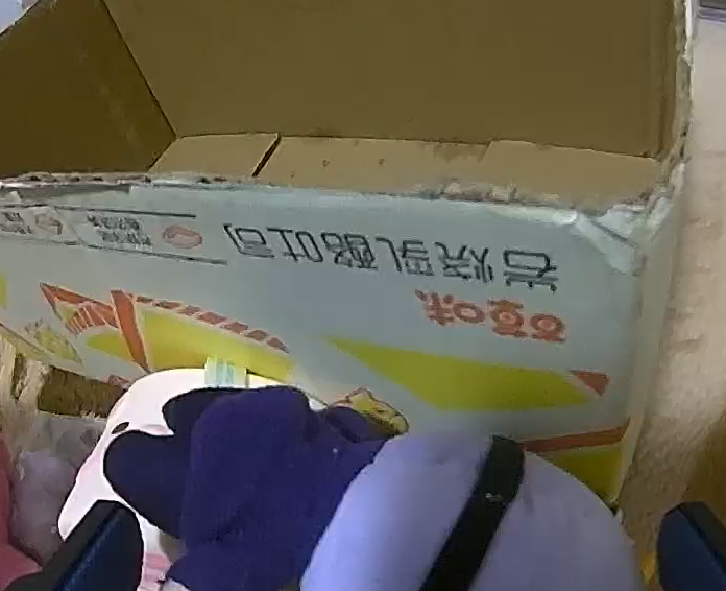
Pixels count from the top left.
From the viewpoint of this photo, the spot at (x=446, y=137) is 0.26 m away.
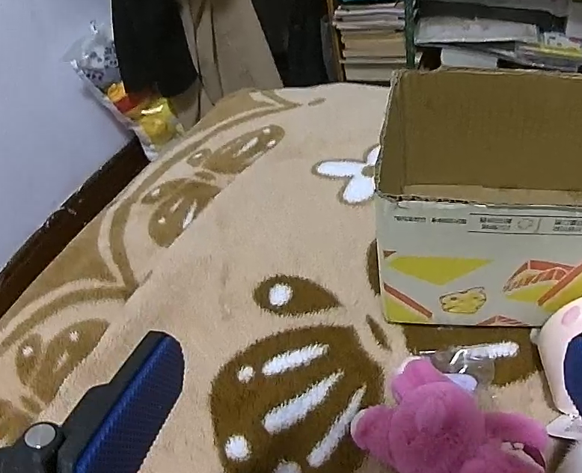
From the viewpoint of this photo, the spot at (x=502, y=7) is 0.92 m away.
